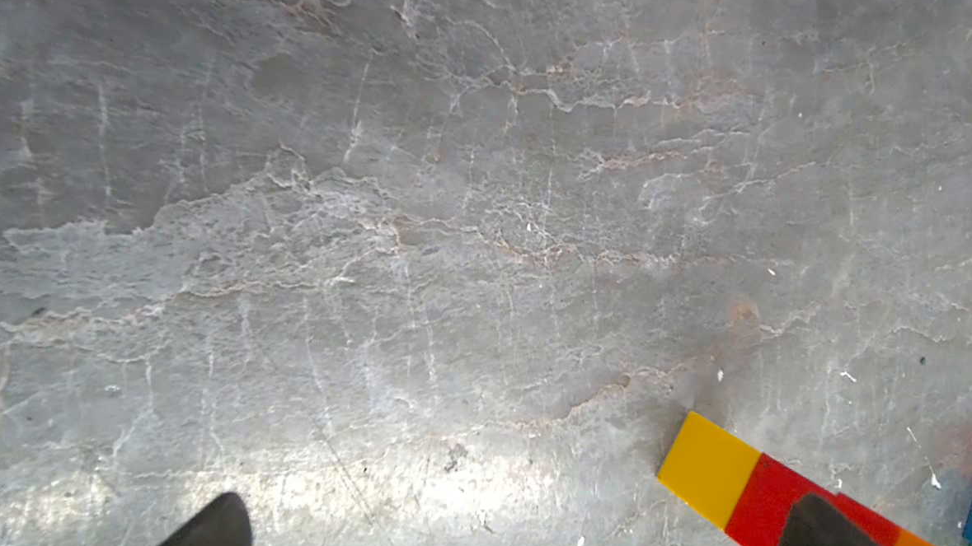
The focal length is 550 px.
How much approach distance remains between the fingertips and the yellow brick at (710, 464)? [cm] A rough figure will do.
9 cm or so.
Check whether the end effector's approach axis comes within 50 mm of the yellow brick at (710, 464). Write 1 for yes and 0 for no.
0
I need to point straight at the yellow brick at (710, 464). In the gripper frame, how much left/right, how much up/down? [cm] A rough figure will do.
It's 8 cm to the right and 10 cm down in the gripper's frame.
